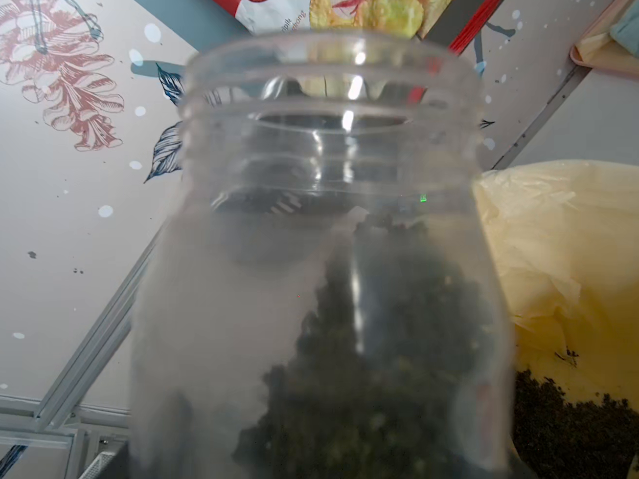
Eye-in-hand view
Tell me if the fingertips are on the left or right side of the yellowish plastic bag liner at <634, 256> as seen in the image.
left

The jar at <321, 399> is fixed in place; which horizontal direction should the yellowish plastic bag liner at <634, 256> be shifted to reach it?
left

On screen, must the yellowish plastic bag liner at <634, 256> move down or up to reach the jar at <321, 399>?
down

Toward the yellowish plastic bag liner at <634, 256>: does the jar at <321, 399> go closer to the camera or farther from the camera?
farther

